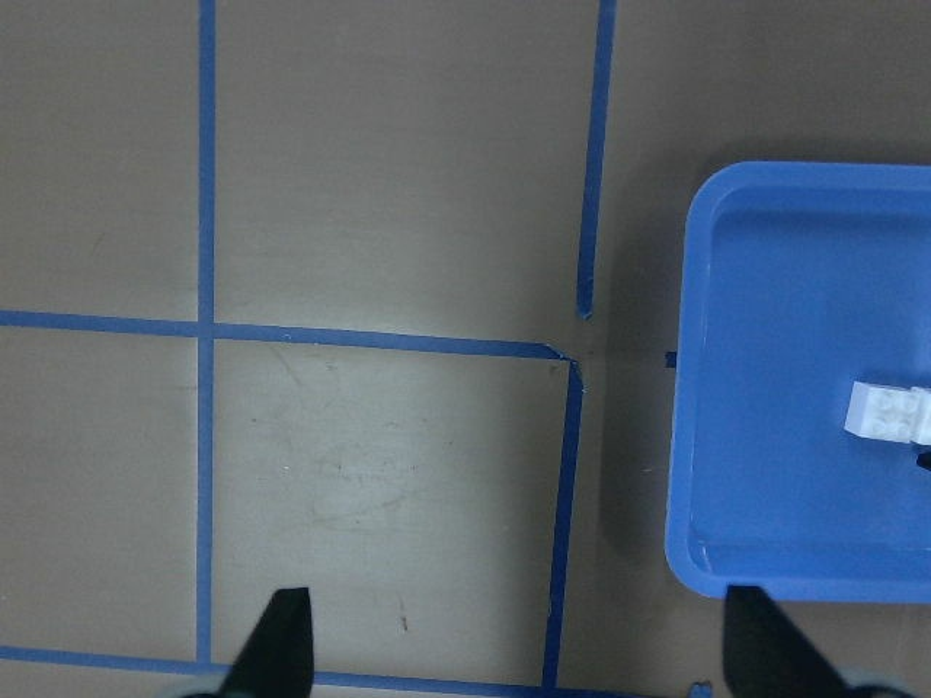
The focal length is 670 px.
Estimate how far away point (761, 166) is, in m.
0.384
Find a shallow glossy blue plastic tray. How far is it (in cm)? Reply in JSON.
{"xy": [806, 282], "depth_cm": 42.3}
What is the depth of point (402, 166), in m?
0.419
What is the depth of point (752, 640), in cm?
13.1
